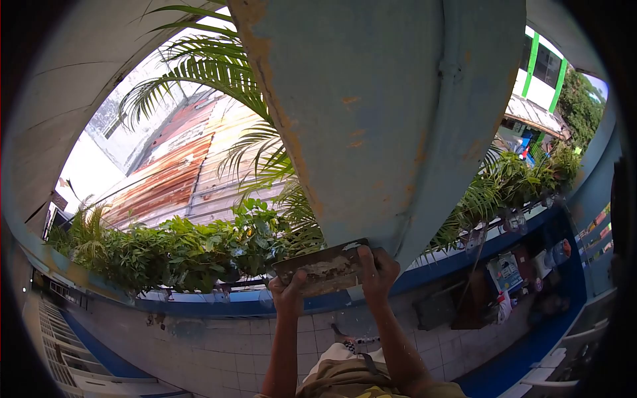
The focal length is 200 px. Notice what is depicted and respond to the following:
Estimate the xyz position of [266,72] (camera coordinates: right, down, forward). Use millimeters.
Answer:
(-31, -85, 105)

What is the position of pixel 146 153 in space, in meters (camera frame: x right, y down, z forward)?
(-6.226, -1.994, 5.385)

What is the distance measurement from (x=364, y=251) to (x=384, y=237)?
0.172 ft

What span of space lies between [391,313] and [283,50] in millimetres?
439

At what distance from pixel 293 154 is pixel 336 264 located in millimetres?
272

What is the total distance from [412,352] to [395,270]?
0.21m

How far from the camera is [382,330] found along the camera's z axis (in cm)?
35.3

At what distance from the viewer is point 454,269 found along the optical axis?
142.1 centimetres

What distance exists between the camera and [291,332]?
39.5 cm

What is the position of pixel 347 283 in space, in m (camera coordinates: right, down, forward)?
(0.065, 0.157, 0.397)

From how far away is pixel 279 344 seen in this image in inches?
14.67

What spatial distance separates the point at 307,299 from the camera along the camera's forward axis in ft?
7.26

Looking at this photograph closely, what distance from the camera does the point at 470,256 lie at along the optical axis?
126.2 centimetres

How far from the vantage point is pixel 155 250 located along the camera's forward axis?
109.9 centimetres

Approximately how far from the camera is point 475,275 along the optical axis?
1.34 m

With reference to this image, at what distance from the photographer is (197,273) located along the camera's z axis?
1.12 metres

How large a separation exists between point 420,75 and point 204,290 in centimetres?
165.7
